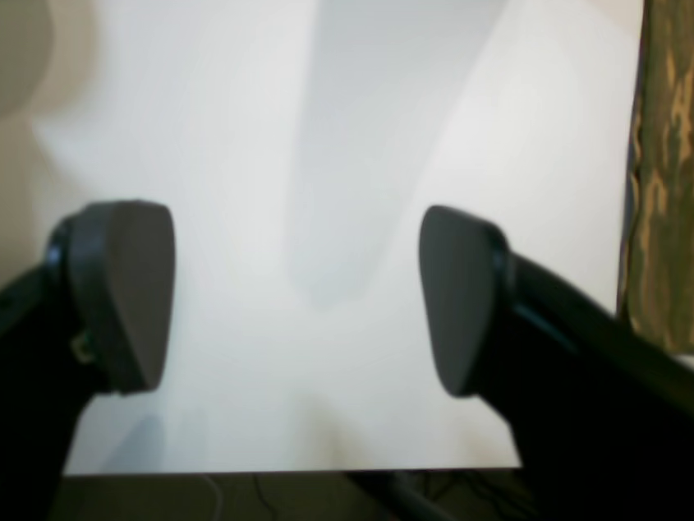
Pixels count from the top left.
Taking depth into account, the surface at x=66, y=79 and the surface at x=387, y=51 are 172 mm apart.
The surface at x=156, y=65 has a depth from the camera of 200 mm.
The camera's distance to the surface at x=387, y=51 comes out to 268 mm.
